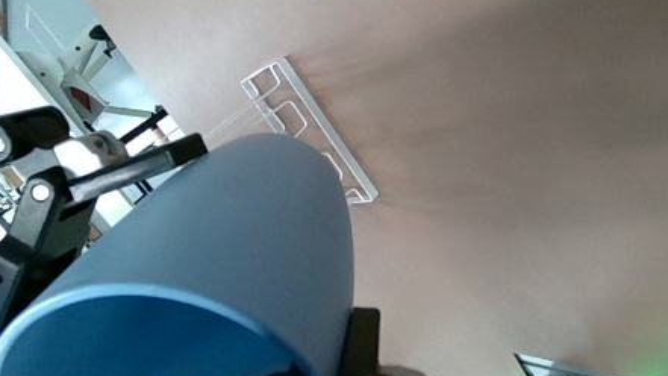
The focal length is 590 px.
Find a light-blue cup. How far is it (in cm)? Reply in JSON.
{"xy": [218, 287], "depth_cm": 11.1}
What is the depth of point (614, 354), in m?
0.692
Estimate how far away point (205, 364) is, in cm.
17.6
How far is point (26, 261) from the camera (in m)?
0.219
